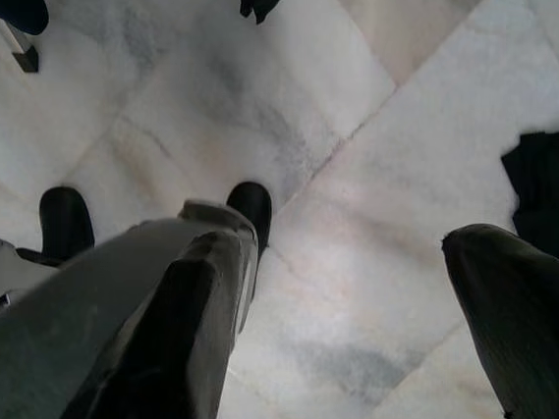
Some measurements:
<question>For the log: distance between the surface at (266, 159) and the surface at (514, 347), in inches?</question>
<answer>Approximately 20.5 in.</answer>
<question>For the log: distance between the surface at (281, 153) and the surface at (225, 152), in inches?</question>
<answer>Approximately 3.2 in.</answer>
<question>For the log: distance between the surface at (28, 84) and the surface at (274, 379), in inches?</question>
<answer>Approximately 22.6 in.</answer>
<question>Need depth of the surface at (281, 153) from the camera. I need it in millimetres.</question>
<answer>Somewhere near 580 mm.</answer>
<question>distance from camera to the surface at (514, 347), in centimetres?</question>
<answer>Roughly 7.4 cm from the viewpoint.</answer>
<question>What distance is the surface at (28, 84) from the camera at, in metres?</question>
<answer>0.558 m or so.</answer>
